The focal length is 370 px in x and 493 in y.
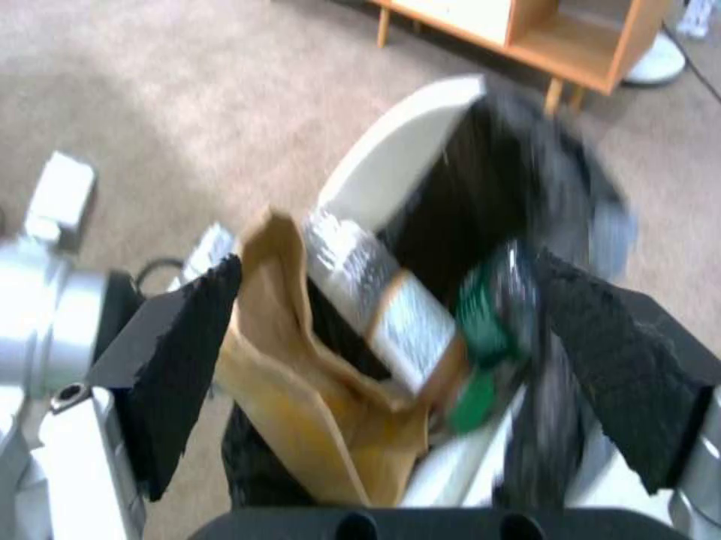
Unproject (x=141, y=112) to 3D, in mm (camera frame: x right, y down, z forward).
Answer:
(-767, -416, 1273)

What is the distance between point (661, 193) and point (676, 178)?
7.9cm

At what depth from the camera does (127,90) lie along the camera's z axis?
1.370 metres

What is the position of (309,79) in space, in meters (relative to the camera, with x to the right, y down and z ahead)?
(-0.193, -0.534, 1.360)

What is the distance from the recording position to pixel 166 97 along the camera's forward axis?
1329 millimetres

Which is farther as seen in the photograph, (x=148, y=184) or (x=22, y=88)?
(x=22, y=88)

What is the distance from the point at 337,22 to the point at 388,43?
29.6 centimetres

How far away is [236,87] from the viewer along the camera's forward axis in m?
1.345

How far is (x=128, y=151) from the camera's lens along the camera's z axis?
1.139m

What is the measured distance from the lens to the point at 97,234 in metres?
0.934

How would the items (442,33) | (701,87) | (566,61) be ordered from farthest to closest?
(442,33)
(701,87)
(566,61)

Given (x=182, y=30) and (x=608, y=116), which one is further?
(x=182, y=30)

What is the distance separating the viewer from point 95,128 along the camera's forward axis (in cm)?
122.6

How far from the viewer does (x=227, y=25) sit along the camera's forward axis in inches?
66.64

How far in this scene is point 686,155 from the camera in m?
1.017

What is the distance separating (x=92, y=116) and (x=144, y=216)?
22.10 inches

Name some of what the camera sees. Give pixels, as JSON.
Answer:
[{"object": "bottle", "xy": [391, 307]}]

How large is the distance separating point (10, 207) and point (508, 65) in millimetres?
1607
